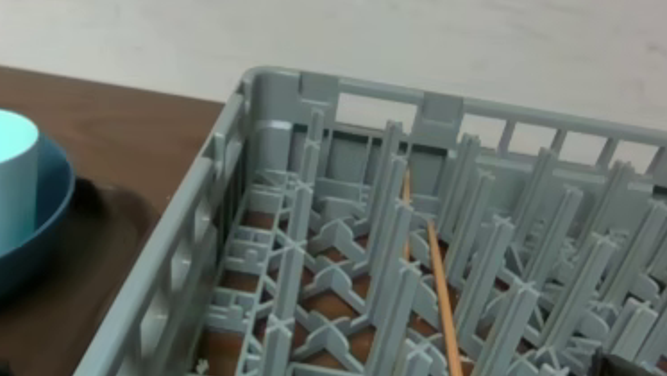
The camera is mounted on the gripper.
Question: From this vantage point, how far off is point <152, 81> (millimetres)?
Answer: 605

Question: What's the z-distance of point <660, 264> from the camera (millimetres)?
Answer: 446

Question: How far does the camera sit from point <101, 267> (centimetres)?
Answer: 35.4

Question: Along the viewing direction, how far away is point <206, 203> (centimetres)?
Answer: 30.0

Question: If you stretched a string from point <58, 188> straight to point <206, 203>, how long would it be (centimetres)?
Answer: 11.2

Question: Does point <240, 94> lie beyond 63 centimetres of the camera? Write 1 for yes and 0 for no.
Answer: 0

